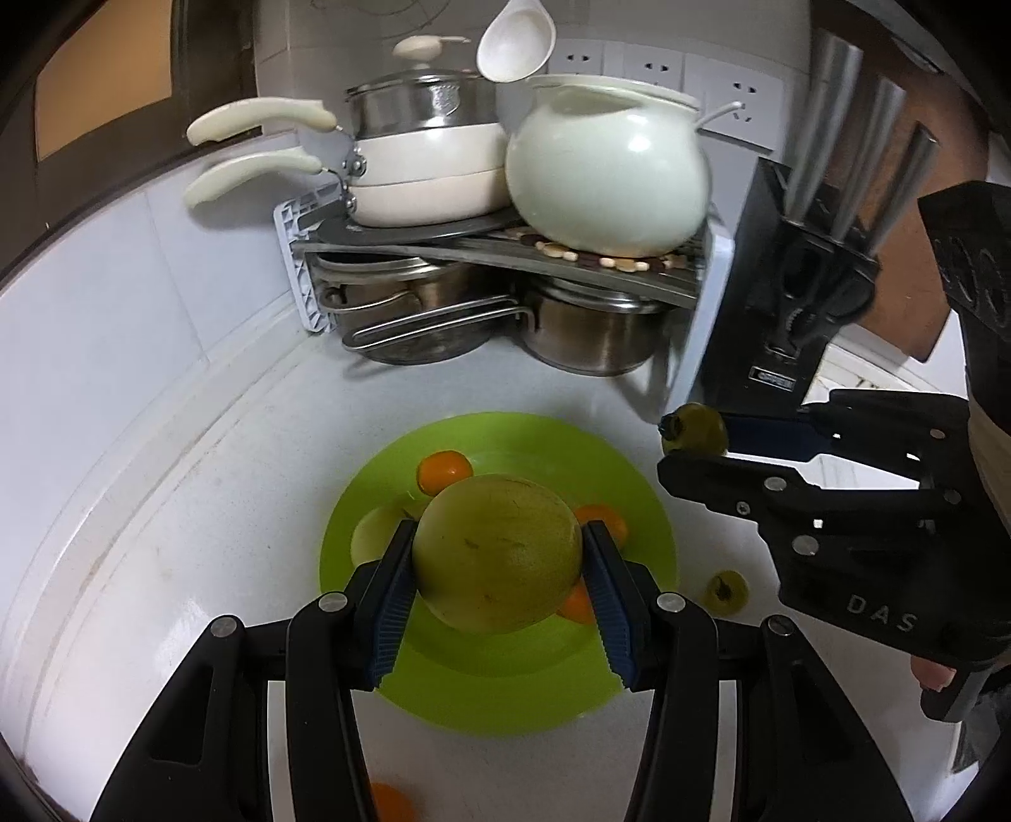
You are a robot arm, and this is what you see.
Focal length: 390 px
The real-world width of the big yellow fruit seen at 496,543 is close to 44 millimeters.
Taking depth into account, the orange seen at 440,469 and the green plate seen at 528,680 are 140 millimeters apart.
